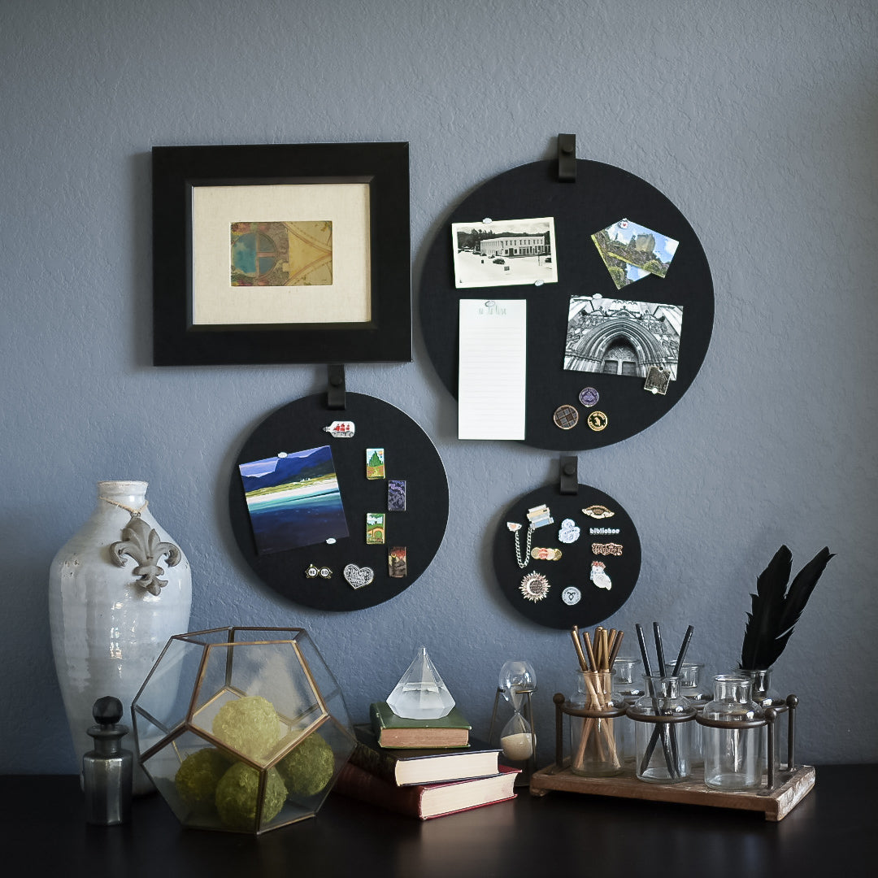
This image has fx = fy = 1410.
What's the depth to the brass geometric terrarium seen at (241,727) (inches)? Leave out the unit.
64.2
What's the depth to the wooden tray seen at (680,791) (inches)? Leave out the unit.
67.0
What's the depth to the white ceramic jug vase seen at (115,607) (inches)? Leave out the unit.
70.5
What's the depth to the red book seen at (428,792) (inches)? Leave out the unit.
66.6
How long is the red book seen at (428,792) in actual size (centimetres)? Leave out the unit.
22.2
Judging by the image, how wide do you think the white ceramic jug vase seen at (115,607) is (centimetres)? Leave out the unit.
17.7
